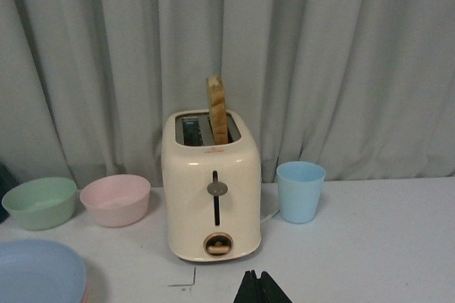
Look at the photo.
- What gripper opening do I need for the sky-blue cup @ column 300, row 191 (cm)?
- I'd estimate 6.3 cm.
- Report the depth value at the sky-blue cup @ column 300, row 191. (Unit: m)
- It's 0.524 m away.
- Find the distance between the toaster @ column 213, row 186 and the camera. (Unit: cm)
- Its depth is about 41.1 cm.
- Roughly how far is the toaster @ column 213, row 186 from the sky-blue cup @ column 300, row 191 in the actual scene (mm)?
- Best guess: 171 mm.
